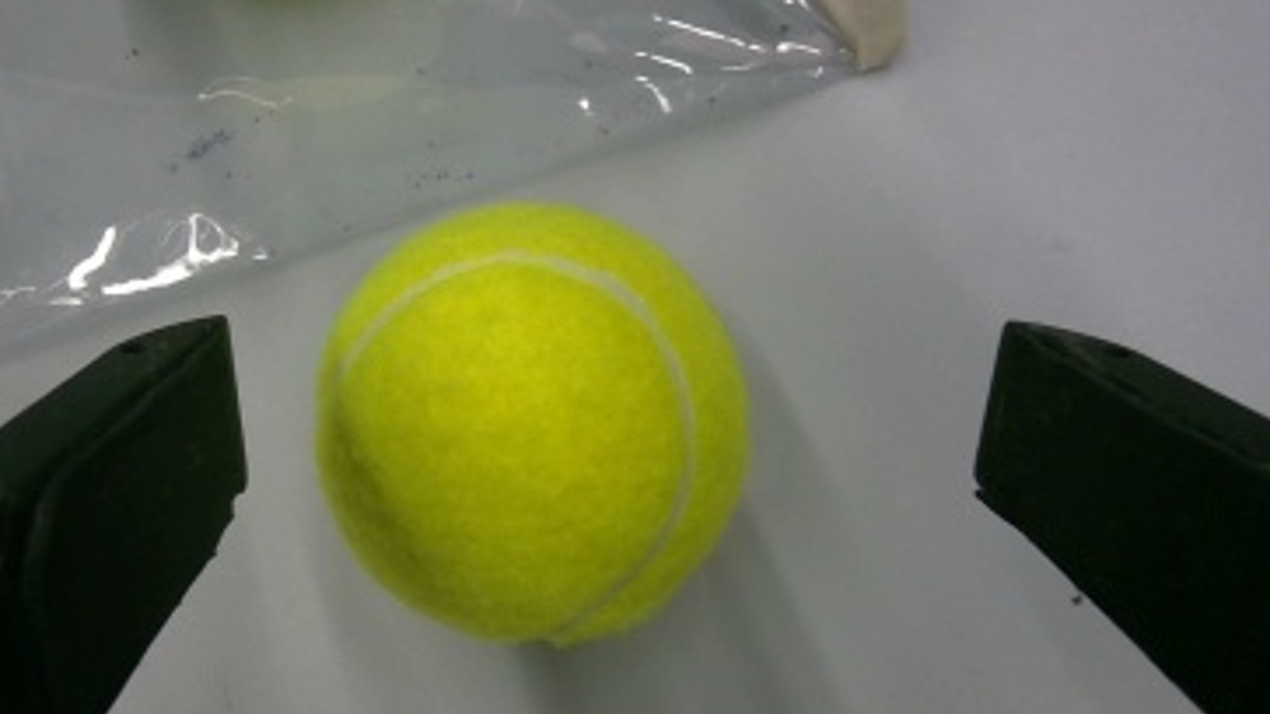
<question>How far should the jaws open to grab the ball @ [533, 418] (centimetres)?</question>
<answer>5.9 centimetres.</answer>
